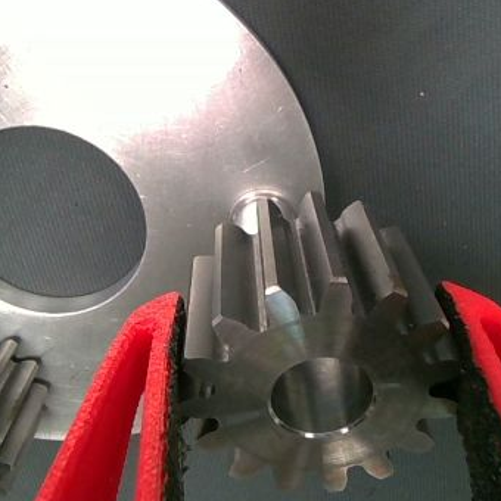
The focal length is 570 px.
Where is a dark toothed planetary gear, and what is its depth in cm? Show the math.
Location: (319, 342)
Edge pixels: (187, 334), (452, 350)
Apparent size = sqrt((452 - 187)^2 + (350 - 334)^2) = 265 px
Physical size: about 3.9 cm
Depth = focal length * physical size / apparent size = 570 * 3.9 / 265 = 8.4 cm
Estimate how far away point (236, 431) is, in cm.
8.6
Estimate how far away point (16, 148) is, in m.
0.14
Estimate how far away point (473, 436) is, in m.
0.08
